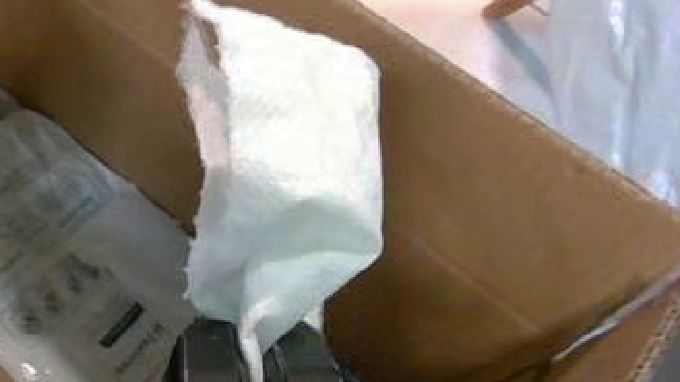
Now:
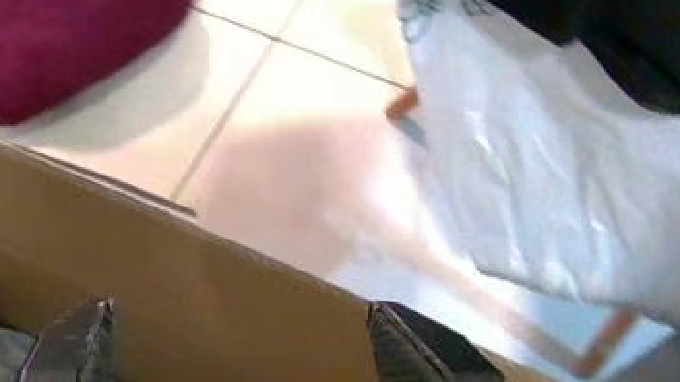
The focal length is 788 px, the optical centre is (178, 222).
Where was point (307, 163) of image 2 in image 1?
hidden
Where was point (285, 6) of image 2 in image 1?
out of view
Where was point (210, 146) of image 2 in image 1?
hidden
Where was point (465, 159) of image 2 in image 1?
[586, 45]
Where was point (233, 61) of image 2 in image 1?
out of view
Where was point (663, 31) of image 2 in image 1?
out of view
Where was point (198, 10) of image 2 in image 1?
out of view
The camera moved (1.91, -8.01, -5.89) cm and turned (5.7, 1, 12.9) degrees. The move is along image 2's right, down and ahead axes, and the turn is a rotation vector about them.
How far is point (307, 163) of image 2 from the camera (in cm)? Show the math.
Same point in image 1: hidden, so can't triangulate
Depth by eye ≈ 91.0 cm
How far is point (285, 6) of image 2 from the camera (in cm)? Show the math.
Same point in image 1: out of view, so can't triangulate
Depth by eye ≈ 102.9 cm
